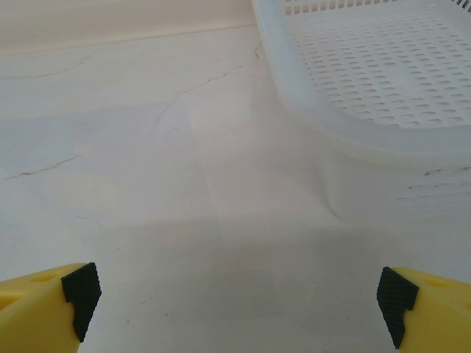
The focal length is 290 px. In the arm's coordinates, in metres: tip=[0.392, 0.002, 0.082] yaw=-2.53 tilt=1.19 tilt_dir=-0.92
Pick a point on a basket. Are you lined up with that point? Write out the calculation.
Basket: pixel (372, 73)
Where the gripper would land if it went straight down: (249, 331)
Error right in the image ≈ 0.117 m
Error up in the image ≈ 0.209 m
Image right, in the arm's axes = (cos(yaw), sin(yaw)) = (cos(-2.53), sin(-2.53)) = (-0.819, -0.574)
Image up, in the arm's axes = (-sin(yaw), cos(yaw)) = (0.574, -0.819)
Move = error right × image right + error up × image up = 0.117 × (-0.819, -0.574) + 0.209 × (0.574, -0.819) = (0.024, -0.238) m
Goal = tip + move = (0.392, 0.002) + (0.024, -0.238) = (0.416, -0.236) m
Length of the move = √(0.024² + (-0.238)²) = 0.239 m
Lined up (within 0.02 m)? 0.239 ≥ 0.02, so no
